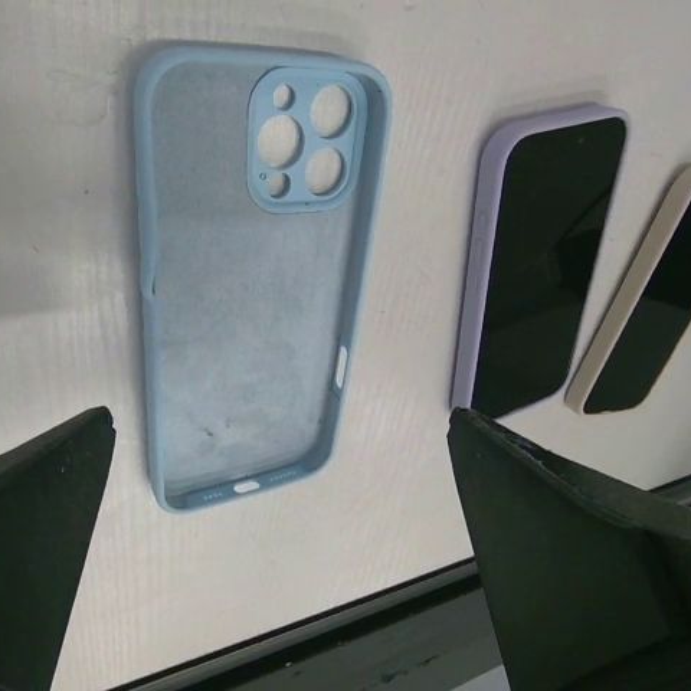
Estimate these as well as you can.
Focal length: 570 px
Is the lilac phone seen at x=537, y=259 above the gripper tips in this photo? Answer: Yes.
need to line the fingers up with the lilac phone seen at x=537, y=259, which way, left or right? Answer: Right.
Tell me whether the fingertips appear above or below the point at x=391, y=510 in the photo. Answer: Above.
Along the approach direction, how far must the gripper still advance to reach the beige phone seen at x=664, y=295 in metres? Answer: 0.143 m.
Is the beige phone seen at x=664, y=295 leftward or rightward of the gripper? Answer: Right.
